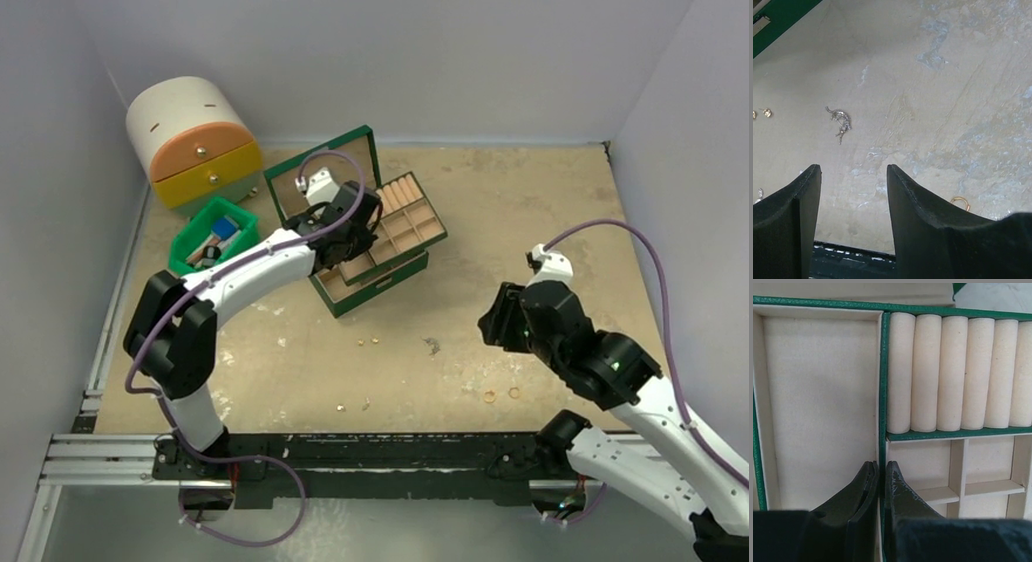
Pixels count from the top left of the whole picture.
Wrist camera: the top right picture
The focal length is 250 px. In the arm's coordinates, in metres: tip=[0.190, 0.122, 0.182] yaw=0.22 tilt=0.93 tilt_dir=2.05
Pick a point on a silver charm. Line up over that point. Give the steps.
Silver charm: at (845, 119)
Spot straight below the gripper: (900, 154)
Error right in the picture ≈ -0.072 m
Error up in the picture ≈ 0.045 m
Picture right, in the arm's axes = (cos(yaw), sin(yaw)) = (cos(0.22), sin(0.22)) = (0.976, 0.218)
Picture up, in the arm's axes = (-sin(yaw), cos(yaw)) = (-0.218, 0.976)
Move = error right × picture right + error up × picture up = -0.072 × (0.976, 0.218) + 0.045 × (-0.218, 0.976) = (-0.080, 0.028) m
Target = tip + move = (0.190, 0.122) + (-0.080, 0.028) = (0.110, 0.150) m
Distance to move = √((-0.080)² + 0.028²) = 0.085 m
Lined up already (within 0.02 m)? 0.085 ≥ 0.02, so no
